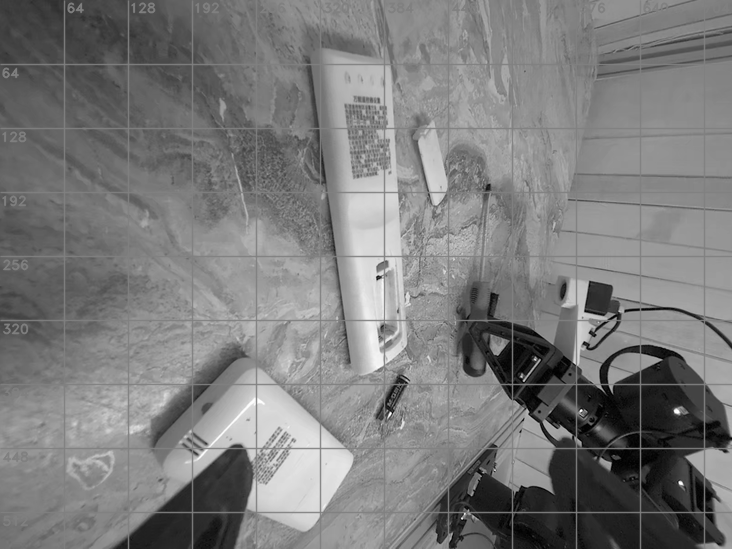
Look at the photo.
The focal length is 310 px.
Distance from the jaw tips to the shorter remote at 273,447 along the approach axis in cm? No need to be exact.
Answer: 5 cm
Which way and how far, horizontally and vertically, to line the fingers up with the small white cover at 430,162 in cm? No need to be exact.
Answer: right 3 cm, up 6 cm
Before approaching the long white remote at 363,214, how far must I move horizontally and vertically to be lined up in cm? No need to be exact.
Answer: left 2 cm, up 4 cm
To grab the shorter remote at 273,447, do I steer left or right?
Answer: left
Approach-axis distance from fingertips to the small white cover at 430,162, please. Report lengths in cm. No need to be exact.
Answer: 19 cm
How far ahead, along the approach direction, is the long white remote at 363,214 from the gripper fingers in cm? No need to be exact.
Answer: 12 cm
